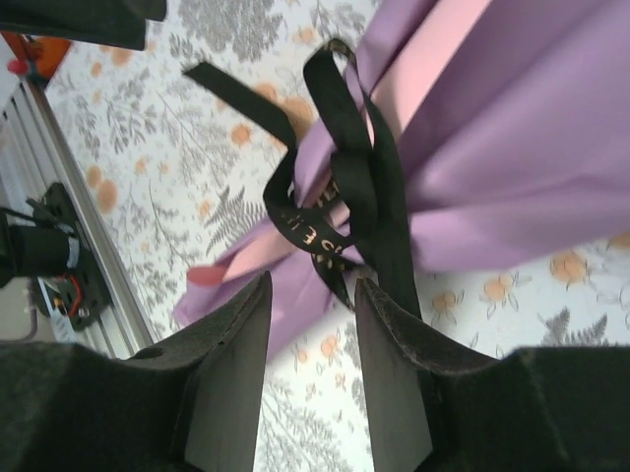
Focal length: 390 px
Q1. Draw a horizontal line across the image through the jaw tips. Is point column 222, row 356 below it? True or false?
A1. True

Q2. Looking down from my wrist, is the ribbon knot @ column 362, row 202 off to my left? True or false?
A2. False

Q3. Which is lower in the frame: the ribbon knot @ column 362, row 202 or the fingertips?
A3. The fingertips

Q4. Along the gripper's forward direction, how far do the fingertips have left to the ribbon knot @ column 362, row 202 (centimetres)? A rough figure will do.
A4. 8 centimetres

